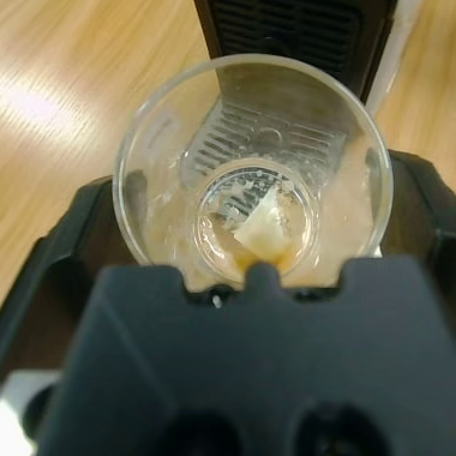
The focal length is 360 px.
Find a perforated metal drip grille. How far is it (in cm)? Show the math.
Position in the image: (256, 21)
Endpoints: (214, 14), (355, 45)
Size in the image = √((355 − 214)² + (45 − 14)²) = 144 px
Physical size ≈ 6.5 cm
Depth = focal length × physical size / size in the image = 360 × 6.5 / 144 = 16.2 cm
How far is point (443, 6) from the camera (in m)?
0.284
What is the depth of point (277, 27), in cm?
15.7
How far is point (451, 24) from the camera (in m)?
0.276
